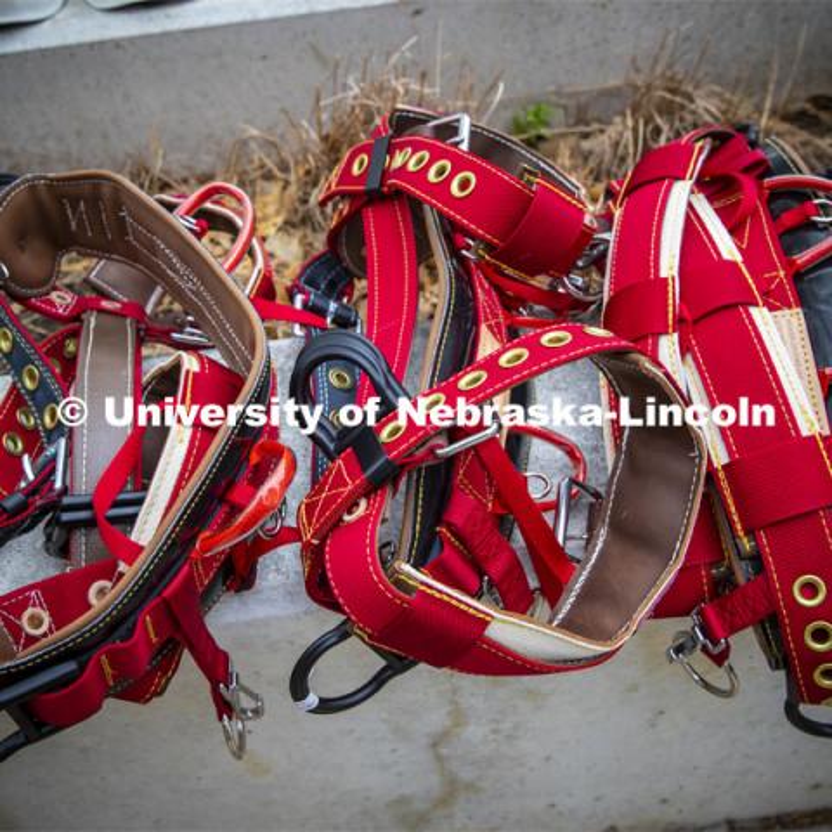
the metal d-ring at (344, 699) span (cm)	8.9
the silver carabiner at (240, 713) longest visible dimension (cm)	6.6
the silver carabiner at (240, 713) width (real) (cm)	2.7
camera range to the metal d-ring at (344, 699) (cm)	106.7
